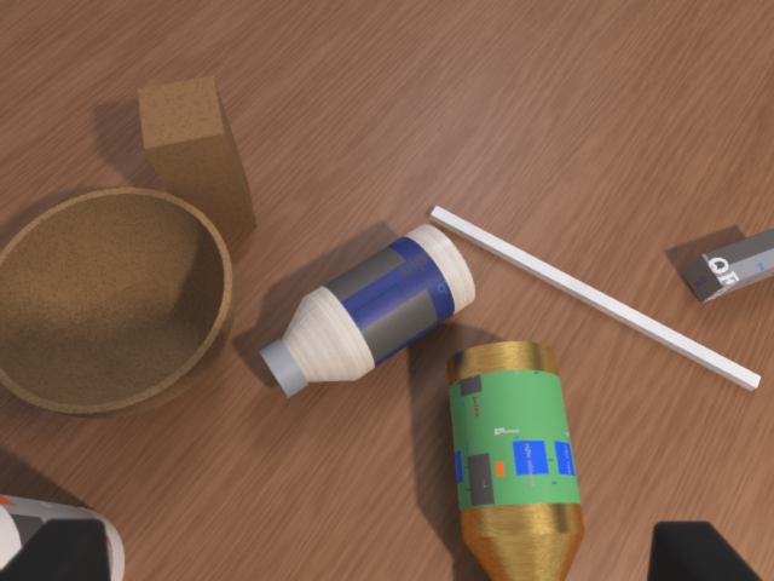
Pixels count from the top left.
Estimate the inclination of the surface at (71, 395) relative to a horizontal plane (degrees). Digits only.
65

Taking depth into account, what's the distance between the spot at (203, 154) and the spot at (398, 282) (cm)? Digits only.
12.4

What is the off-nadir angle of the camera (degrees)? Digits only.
25

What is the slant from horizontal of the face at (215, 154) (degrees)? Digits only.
90

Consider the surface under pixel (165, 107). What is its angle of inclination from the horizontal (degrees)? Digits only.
0

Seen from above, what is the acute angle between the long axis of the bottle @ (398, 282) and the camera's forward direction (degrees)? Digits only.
51

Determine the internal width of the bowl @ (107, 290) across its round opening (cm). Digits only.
11.7

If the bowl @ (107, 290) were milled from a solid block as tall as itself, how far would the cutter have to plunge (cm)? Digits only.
5.9

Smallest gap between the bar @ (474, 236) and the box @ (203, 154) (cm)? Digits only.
11.5

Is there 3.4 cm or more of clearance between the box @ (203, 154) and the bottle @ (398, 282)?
Yes

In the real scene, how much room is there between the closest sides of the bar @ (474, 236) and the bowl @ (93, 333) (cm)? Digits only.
13.6

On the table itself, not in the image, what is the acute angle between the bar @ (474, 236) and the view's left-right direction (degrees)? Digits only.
32

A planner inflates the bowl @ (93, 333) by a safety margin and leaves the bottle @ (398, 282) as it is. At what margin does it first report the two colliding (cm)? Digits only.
1.8

